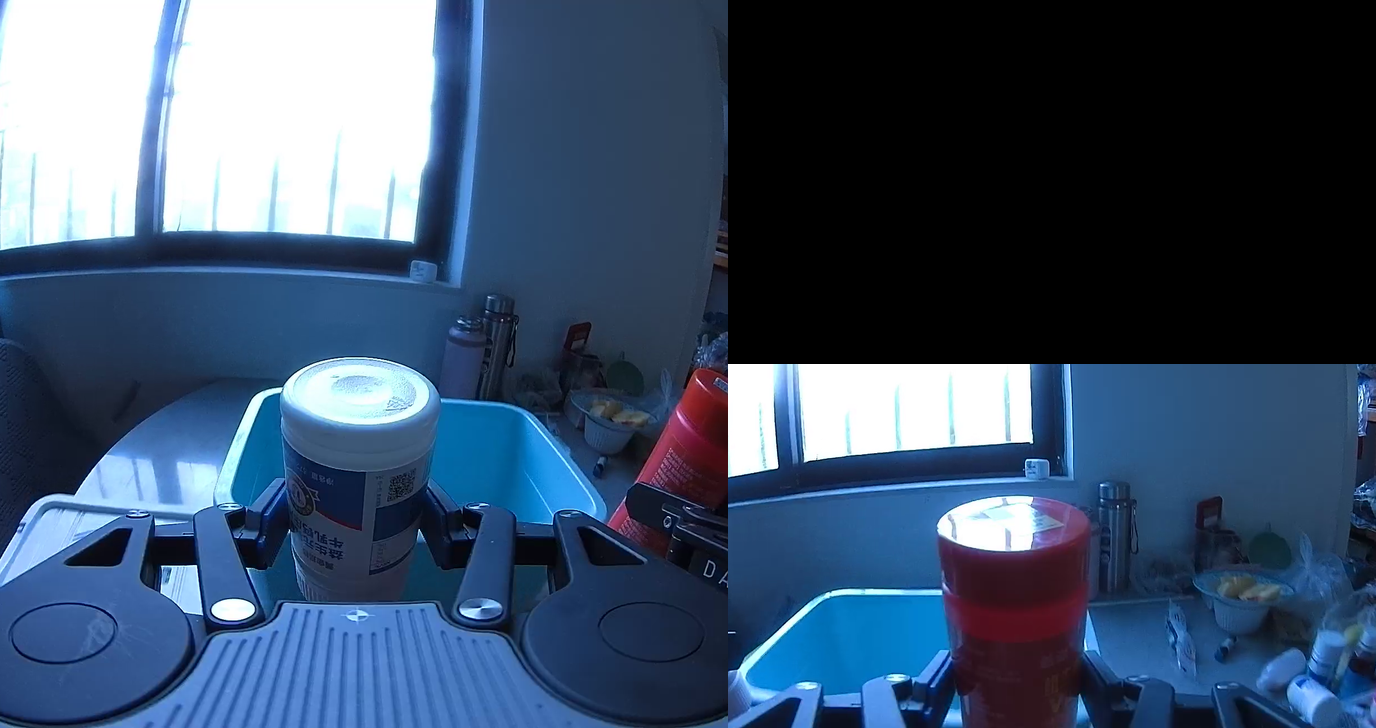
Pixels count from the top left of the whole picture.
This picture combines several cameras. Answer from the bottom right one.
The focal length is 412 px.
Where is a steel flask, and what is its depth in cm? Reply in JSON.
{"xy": [1115, 535], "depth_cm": 82.3}
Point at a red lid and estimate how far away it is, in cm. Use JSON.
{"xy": [1015, 574], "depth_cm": 8.9}
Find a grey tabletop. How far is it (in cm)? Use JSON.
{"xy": [1135, 634], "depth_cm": 68.7}
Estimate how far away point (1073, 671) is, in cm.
10.9
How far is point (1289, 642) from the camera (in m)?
0.55
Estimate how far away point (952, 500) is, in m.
0.87
